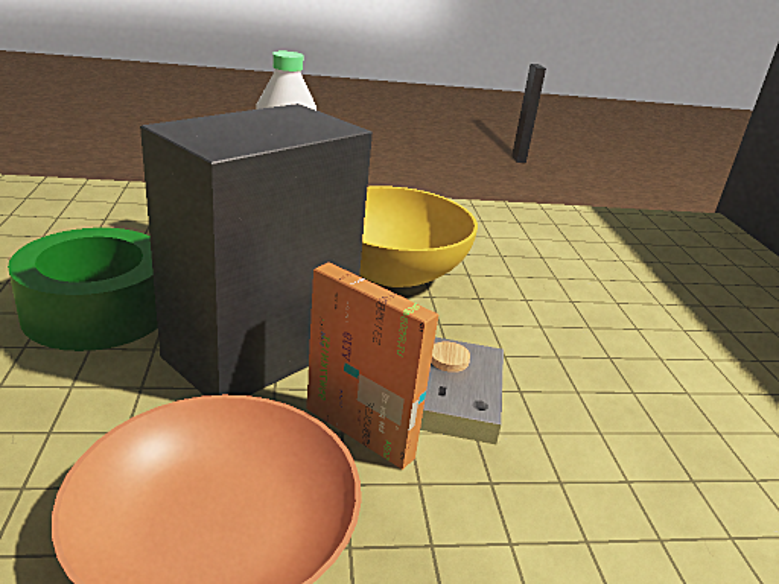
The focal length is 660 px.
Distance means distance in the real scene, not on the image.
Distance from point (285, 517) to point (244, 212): 18 centimeters
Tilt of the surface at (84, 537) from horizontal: 43°
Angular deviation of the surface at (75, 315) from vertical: 0°
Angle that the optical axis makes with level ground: 30°
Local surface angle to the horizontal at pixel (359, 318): 90°
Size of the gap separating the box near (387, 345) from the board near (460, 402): 2 centimeters
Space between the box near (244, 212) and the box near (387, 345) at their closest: 3 centimeters
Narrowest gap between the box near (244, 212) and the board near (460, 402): 5 centimeters
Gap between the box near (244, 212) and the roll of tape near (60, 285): 3 centimeters
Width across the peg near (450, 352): 3 centimeters
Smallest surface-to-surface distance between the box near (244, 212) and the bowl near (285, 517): 2 centimeters
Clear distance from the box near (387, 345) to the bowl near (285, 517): 3 centimeters
